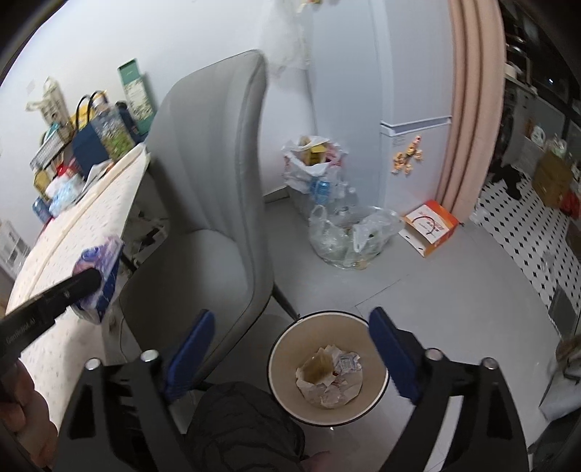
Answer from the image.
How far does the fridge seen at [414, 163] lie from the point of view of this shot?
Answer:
That's 0.780 m.
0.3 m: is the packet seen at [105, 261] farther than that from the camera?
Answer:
no
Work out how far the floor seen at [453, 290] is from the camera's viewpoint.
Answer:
The depth is 0.799 m.
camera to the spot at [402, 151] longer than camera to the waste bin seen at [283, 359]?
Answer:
yes
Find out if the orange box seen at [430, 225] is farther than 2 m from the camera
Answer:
no
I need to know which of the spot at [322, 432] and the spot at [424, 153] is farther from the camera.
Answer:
The spot at [424, 153] is the farther one.
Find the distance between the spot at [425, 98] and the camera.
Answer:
Looks like 0.573 m.
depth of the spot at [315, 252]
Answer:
1.074 m or so.
